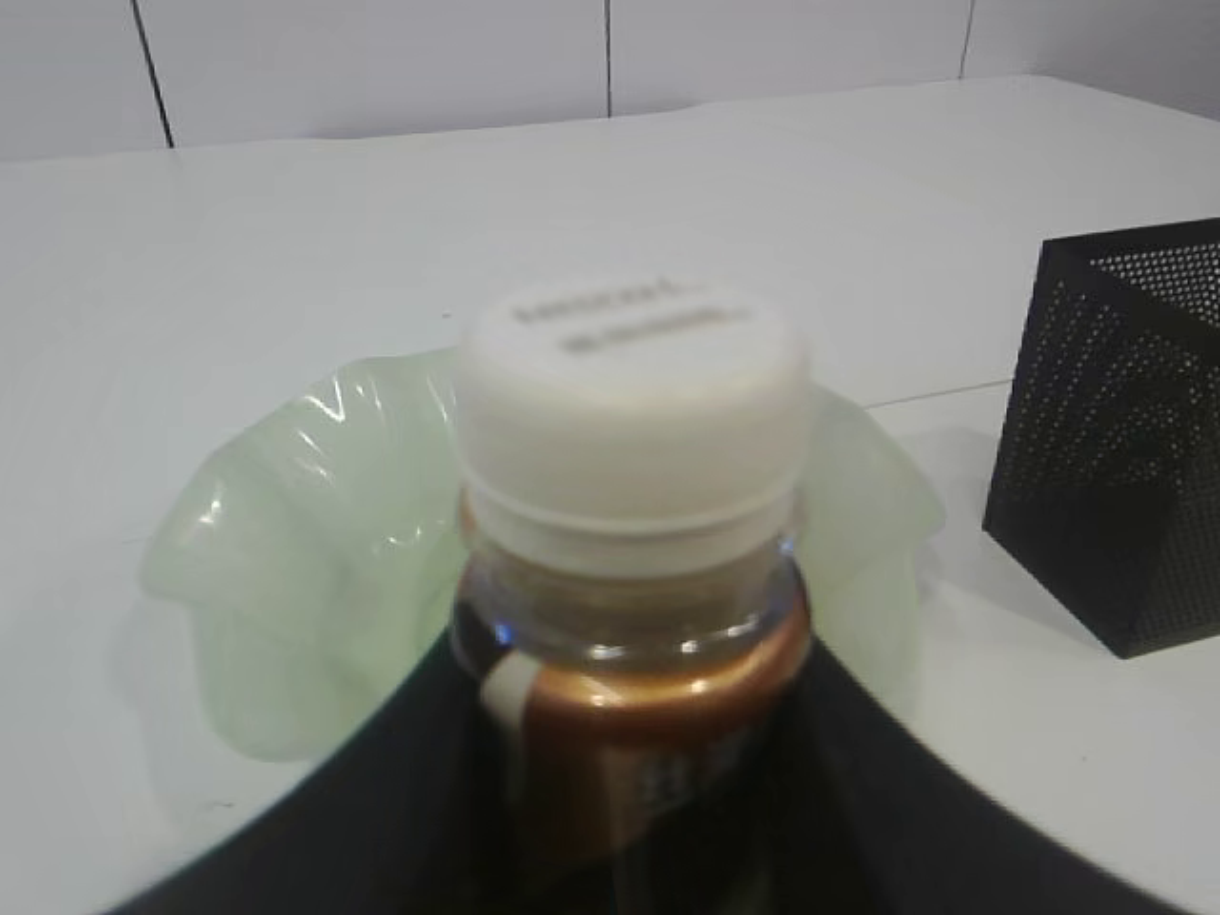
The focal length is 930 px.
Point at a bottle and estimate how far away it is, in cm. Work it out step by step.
Location: (630, 630)
Edges: (456, 596), (803, 596)
Size in pixels = 803 − 456 = 347 px
True size ≈ 3.4 cm
Distance from the camera = focal length × true size ÷ size in pixels = 930 × 3.4 ÷ 347 = 9.1 cm
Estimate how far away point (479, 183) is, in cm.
73.6
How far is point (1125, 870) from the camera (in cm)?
22.8
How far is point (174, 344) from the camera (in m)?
0.492
